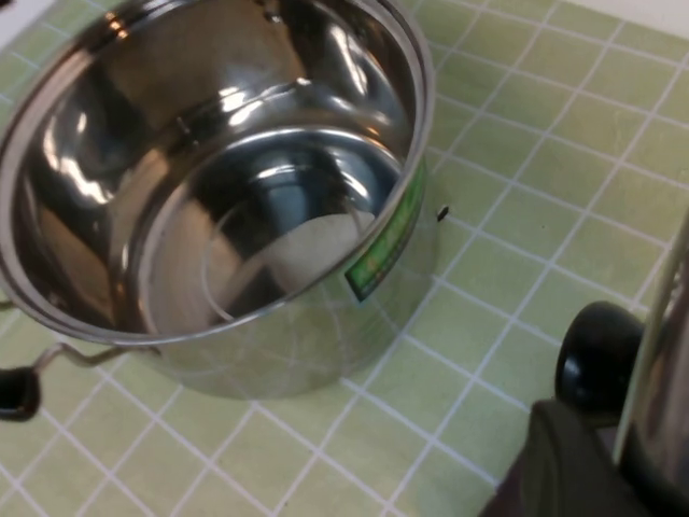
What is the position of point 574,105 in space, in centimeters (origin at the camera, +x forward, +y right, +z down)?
(43.0, 15.1, -11.0)

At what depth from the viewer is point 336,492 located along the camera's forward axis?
348 millimetres

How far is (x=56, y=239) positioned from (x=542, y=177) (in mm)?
293

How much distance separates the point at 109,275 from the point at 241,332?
0.169 m

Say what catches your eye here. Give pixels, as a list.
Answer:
- knob (599, 353)
- lid (660, 388)

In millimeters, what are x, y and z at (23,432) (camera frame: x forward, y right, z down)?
(409, -198, 99)

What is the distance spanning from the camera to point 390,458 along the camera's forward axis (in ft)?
1.147

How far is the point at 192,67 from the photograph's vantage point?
0.413 m

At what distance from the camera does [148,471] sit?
1.239 feet

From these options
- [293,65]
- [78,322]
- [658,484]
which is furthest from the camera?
[293,65]

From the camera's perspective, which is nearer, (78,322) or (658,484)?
(658,484)

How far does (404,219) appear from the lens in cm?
30.3

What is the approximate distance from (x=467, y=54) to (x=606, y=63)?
94 millimetres

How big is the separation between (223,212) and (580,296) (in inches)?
9.33

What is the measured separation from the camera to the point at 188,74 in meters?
0.416

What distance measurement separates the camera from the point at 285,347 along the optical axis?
306 mm

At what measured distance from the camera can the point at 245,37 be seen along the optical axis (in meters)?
0.401
